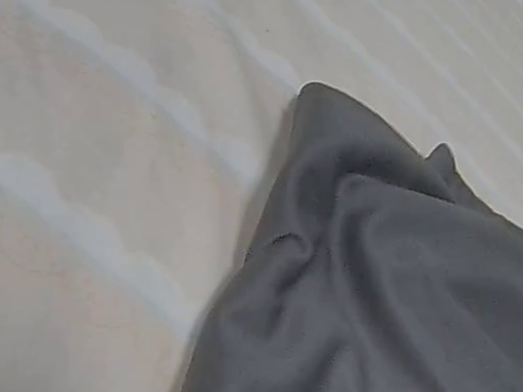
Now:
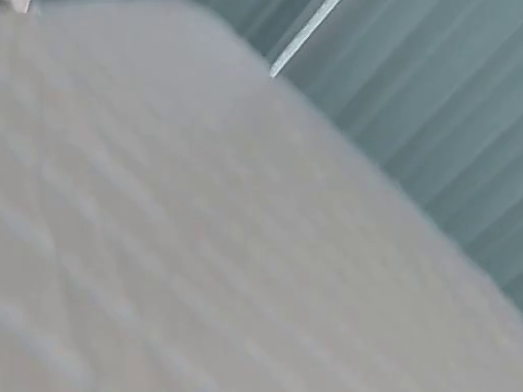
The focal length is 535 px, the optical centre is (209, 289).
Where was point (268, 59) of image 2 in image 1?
out of view
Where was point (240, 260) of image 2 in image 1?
out of view
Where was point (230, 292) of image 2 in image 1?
out of view
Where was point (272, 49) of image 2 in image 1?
out of view
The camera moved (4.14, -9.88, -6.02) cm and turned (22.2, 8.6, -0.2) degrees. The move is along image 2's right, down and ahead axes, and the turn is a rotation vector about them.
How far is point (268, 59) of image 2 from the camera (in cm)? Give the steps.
Match in image 1: out of view, so can't triangulate
Depth by eye ≈ 155.4 cm
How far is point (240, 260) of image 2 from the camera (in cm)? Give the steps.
Match in image 1: out of view, so can't triangulate
Depth by eye ≈ 58.0 cm
